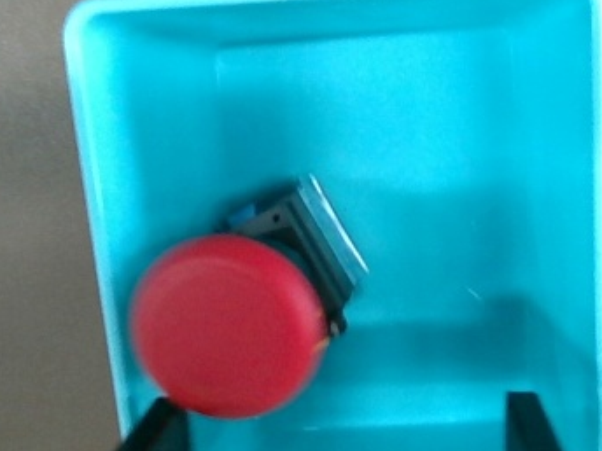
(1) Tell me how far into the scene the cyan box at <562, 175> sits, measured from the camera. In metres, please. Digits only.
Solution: 0.157
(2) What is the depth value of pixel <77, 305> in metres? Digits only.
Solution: 0.236
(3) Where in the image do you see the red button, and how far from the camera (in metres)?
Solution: <230, 324>, 0.138 metres
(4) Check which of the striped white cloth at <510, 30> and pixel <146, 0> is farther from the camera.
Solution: not in frame
